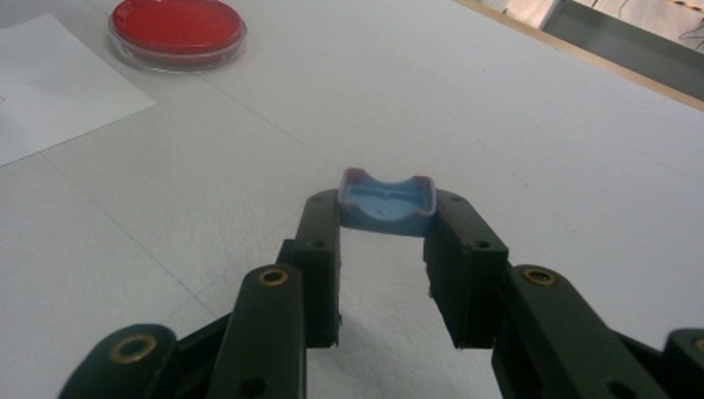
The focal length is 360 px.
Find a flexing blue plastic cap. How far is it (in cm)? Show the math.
Location: (389, 208)
Edges: (339, 196), (435, 208)
Span in the image = √((435 − 339)² + (208 − 196)²) = 97 px
True span ≈ 2.2 cm
Depth = focal length × true span ÷ span in the image = 360 × 2.2 ÷ 97 = 8.2 cm
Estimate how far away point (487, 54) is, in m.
0.31
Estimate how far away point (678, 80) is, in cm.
123.2
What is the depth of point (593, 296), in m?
0.17
